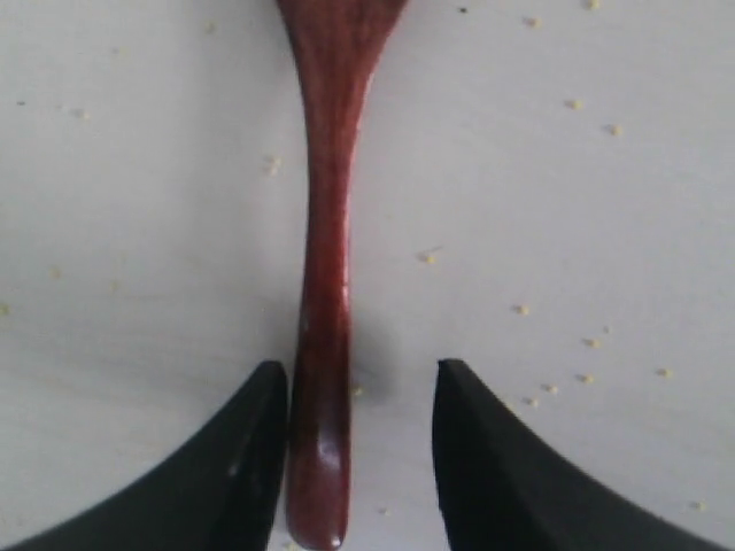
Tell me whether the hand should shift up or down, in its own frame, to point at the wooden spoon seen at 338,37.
up
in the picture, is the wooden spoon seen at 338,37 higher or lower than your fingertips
higher
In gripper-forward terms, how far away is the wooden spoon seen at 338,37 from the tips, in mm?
8
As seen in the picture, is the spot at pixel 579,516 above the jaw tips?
no
